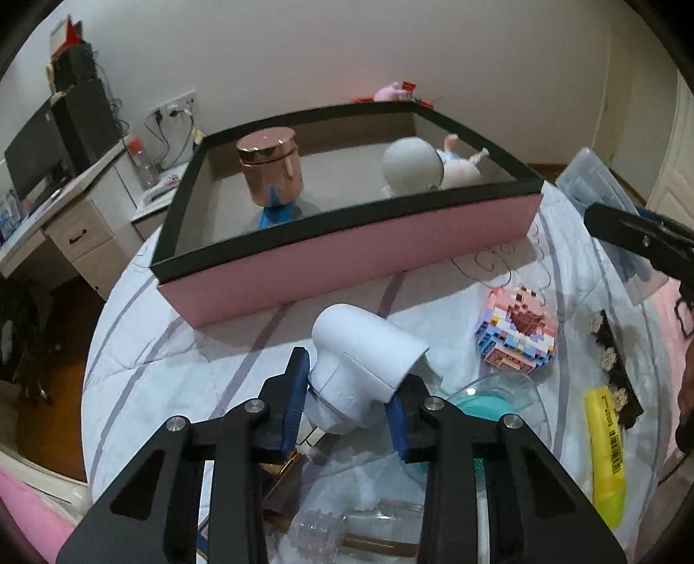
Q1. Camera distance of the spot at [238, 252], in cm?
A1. Maybe 13.0cm.

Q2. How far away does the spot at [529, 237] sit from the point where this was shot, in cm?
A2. About 18.9cm from the camera.

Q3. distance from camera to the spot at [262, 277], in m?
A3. Roughly 0.145m from the viewpoint.

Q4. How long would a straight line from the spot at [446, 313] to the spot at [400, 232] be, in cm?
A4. Looks like 5.6cm.

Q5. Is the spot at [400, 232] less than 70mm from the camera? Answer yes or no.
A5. no

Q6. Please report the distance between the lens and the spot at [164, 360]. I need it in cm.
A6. That's 14.3cm.

